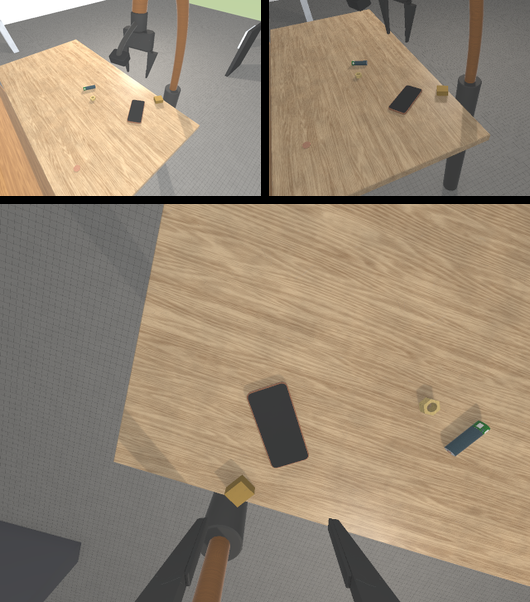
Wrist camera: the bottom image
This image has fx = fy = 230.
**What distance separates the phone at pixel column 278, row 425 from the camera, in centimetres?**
40.5 cm

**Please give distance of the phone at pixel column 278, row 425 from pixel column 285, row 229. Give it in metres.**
0.297 m

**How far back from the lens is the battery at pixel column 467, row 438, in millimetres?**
397 mm

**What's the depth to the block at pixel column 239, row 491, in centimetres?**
42.3 cm

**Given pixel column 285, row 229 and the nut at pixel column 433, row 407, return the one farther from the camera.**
the nut at pixel column 433, row 407

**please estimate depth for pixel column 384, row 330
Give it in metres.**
0.372 m

